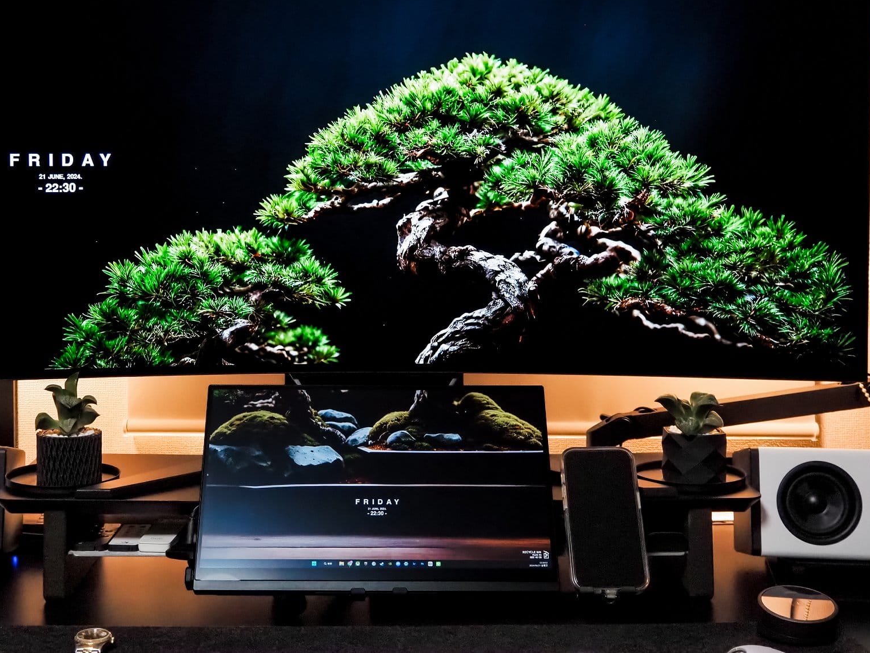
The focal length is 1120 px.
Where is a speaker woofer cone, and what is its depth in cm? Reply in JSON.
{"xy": [819, 503], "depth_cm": 112.6}
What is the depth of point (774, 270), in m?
1.133
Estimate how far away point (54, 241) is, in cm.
112.6
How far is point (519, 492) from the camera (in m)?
1.092
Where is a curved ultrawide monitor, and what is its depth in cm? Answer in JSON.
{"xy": [376, 166], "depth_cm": 114.3}
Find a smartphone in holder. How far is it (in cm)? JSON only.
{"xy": [603, 521], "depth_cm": 107.1}
